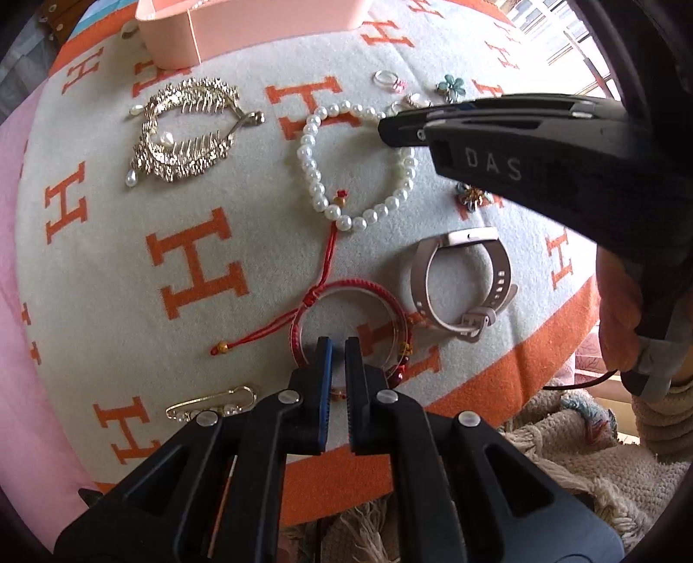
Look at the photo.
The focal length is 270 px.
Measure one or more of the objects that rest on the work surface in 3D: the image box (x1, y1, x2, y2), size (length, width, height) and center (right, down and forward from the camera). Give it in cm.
- beige fitness tracker: [411, 227, 518, 343], [7.1, 6.1, 2.4], [6.8, 0.4, 13.8] cm

